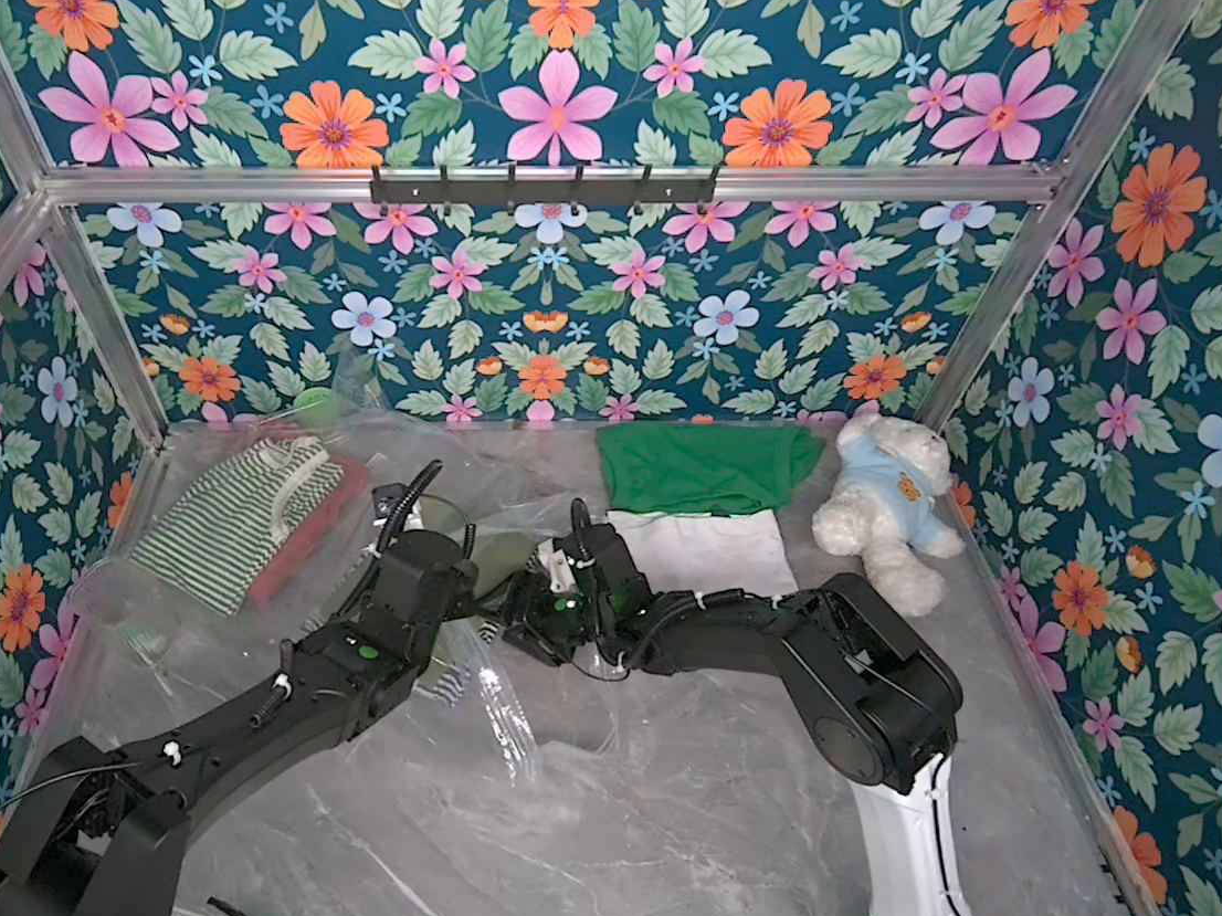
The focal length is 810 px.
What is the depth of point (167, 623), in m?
1.00
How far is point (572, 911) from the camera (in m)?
0.81
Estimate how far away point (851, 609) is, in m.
0.59
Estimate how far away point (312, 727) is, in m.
0.56
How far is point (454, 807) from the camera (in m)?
0.87
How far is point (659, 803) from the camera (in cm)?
87.7
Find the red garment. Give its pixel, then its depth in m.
(263, 575), 1.013 m
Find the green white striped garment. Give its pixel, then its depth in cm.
(206, 540), 104.0 cm
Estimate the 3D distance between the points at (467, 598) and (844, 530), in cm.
47.2
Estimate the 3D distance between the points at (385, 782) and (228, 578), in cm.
32.1
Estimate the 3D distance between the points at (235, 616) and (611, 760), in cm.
48.2
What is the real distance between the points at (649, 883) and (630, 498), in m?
0.48
